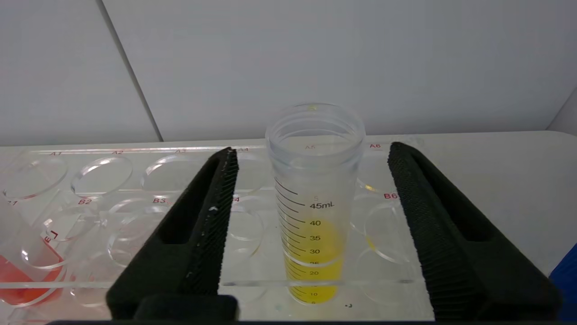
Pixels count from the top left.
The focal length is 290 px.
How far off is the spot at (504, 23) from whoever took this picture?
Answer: Roughly 22.9cm.
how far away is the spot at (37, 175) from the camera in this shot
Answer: Roughly 25.8cm.
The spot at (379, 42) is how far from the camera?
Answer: Roughly 23.7cm.
